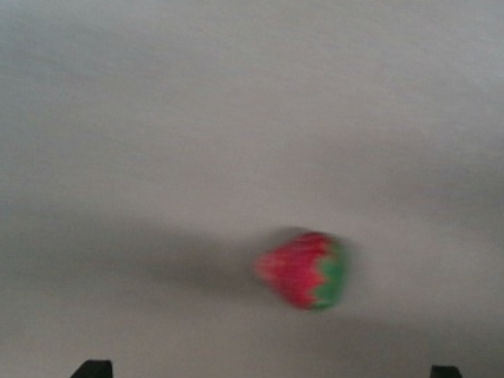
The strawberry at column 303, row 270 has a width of 3 centimetres.
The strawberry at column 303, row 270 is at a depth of 21 centimetres.
